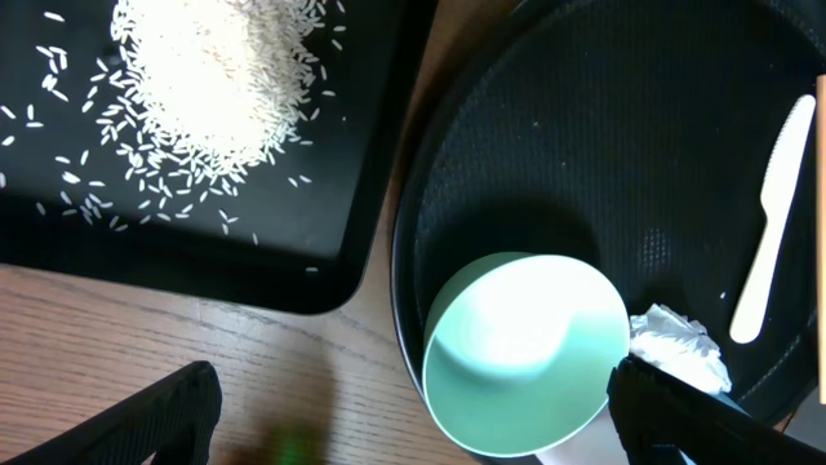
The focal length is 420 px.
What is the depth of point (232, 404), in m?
0.254
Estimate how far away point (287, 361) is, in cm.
25.4
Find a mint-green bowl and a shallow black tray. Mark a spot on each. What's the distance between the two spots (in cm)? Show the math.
Mint-green bowl: pixel (524, 355), depth ≈ 27.6 cm
Shallow black tray: pixel (323, 264), depth ≈ 23.9 cm
Offset in the image plane ≈ 13.9 cm
Depth offset = 27.6 - 23.9 = 3.7 cm
Straight-line distance = sqrt(offset in the image plane^2 + depth offset^2) = sqrt(13.9^2 + 3.7^2) = 14.4 cm
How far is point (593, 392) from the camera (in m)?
0.247
